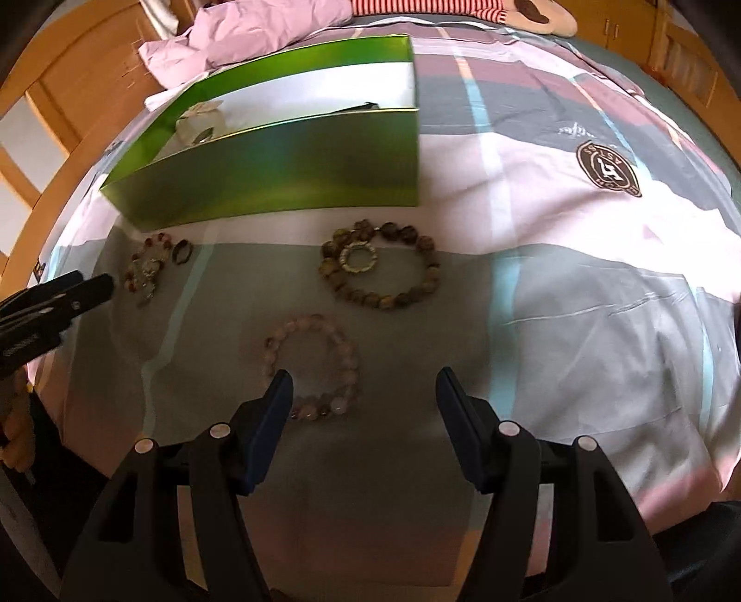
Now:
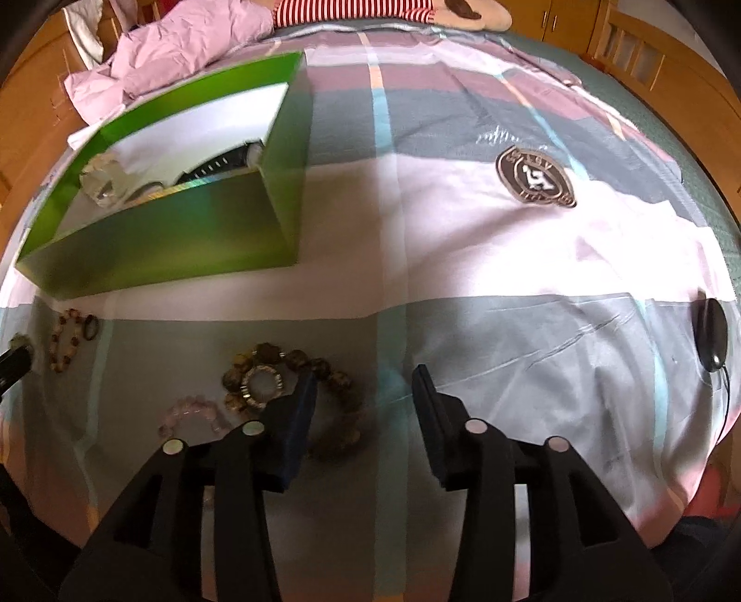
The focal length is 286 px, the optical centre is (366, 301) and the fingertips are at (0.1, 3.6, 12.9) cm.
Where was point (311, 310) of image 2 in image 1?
[434, 244]
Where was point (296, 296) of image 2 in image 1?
[419, 231]
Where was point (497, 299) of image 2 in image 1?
[584, 257]
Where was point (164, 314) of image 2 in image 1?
[279, 239]
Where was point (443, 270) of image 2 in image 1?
[541, 228]
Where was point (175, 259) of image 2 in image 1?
[291, 190]
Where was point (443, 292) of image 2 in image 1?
[543, 244]
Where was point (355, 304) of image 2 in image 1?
[474, 244]
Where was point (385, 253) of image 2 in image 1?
[494, 209]
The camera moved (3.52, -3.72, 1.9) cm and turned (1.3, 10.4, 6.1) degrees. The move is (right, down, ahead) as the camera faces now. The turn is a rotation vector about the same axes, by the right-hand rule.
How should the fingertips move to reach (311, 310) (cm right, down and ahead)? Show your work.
In image 1: (434, 244)
Lens distortion: small
Without the rotation = (434, 244) rotated by (-1.3, -10.4, -6.1) degrees = (375, 248)
Parallax in x = 375 - 311 = 64 px
Pixels from centre = 375 - 366 = 9 px
Depth = (focal length * move right - pixels from centre * move ahead) / parallax = (286 * 3.52 - 9 * 1.9) / 64 = (1006.72 - 17.1) / 64 = 989.62 / 64 = 15.5 cm
Right of the camera = (x - centre x) * depth / focal length = (311 - 366) * 15.5 / 286 = -3.0 cm
Down from the camera = (y - centre y) * depth / focal length = (310 - 301) * 15.5 / 286 = 0.5 cm
Offset = (right, down, depth) - fingertips = (-3.0, 0.5, 15.5) - (0.1, 3.6, 12.9) = (-3.1, -3.1, 2.6) cm
If I closed now, would that point be between the fingertips? no
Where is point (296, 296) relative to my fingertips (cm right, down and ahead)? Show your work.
In image 1: (419, 231)
Lens distortion: small
Without the rotation = (419, 231) rotated by (-1.3, -10.4, -6.1) degrees = (359, 236)
Parallax in x = 359 - 296 = 63 px
Pixels from centre = 359 - 366 = -7 px
Depth = (focal length * move right - pixels from centre * move ahead) / parallax = (286 * 3.52 - (-7) * 1.9) / 63 = (1006.72 - (-13.3)) / 63 = 1020.02 / 63 = 16.2 cm
Right of the camera = (x - centre x) * depth / focal length = (296 - 366) * 16.2 / 286 = -4.0 cm
Down from the camera = (y - centre y) * depth / focal length = (296 - 301) * 16.2 / 286 = -0.3 cm
Offset = (right, down, depth) - fingertips = (-4.0, -0.3, 16.2) - (0.1, 3.6, 12.9) = (-4.1, -3.9, 3.3) cm
If I closed now, would that point be between the fingertips? no
